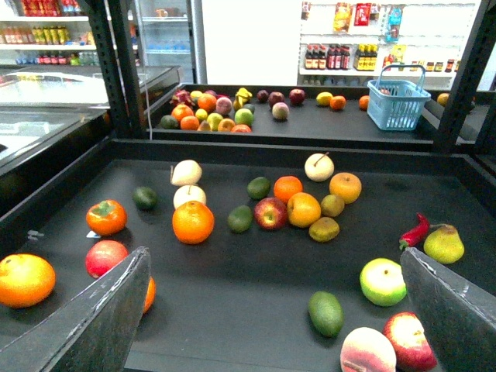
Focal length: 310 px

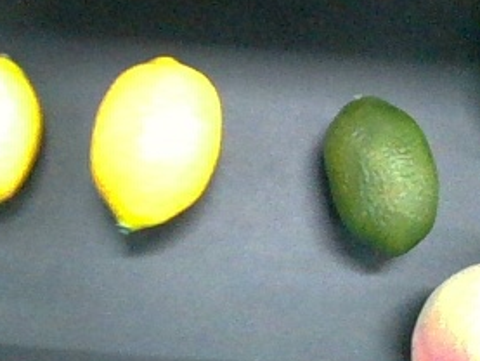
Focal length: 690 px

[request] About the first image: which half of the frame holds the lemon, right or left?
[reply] right
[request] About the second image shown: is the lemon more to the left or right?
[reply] left
